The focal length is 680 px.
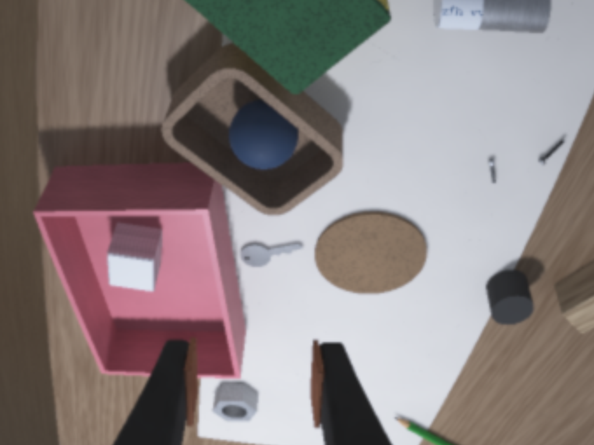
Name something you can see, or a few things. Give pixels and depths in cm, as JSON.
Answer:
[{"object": "coaster", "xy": [371, 252], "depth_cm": 50.5}, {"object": "key", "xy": [264, 253], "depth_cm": 51.3}, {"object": "ball", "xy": [262, 135], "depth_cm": 39.1}, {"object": "cube", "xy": [135, 257], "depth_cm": 47.4}, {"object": "battery", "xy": [491, 0], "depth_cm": 33.8}, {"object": "tray", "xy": [214, 121], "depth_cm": 43.3}]

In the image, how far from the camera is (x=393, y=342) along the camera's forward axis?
23.05 inches

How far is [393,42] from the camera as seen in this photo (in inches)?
15.46

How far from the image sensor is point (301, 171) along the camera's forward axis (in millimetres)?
450

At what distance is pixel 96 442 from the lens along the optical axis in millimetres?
745

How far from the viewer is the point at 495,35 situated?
0.385 meters

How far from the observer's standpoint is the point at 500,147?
0.440 meters

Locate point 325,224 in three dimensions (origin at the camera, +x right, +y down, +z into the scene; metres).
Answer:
(0.021, 0.001, 0.494)

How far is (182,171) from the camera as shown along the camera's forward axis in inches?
17.84

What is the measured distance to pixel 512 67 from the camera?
1.309 ft
